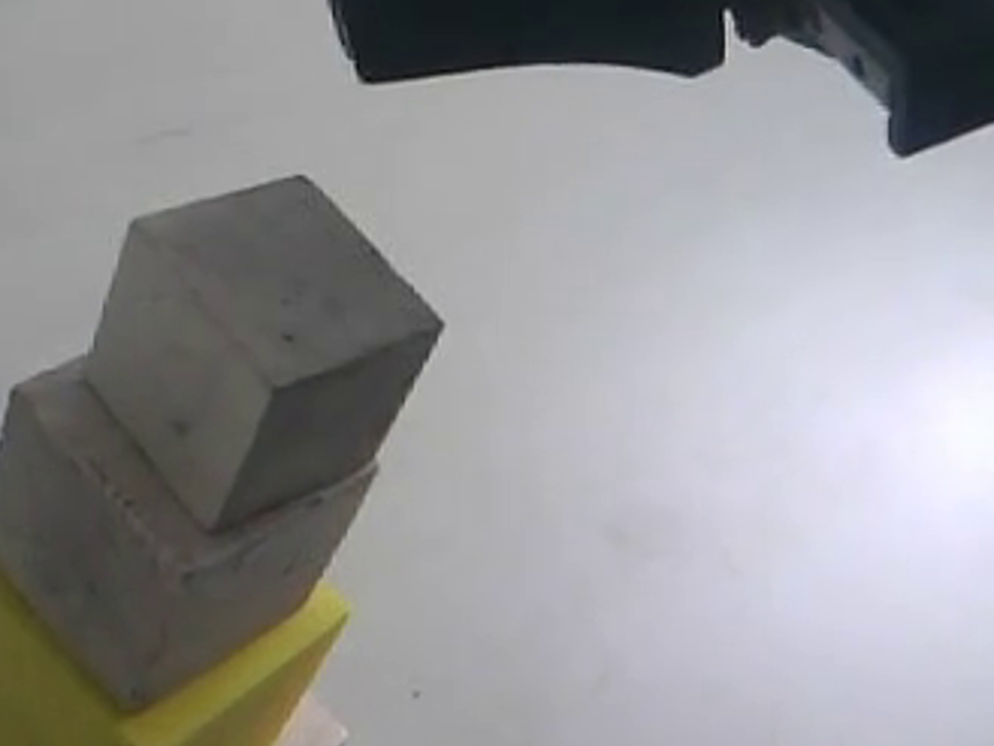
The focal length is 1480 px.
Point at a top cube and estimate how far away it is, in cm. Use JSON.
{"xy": [258, 357], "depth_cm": 23.2}
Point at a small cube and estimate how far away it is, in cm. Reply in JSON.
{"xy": [143, 593], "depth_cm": 26.3}
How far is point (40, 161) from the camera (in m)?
0.57
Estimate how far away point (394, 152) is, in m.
0.65
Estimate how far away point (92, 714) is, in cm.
29.0
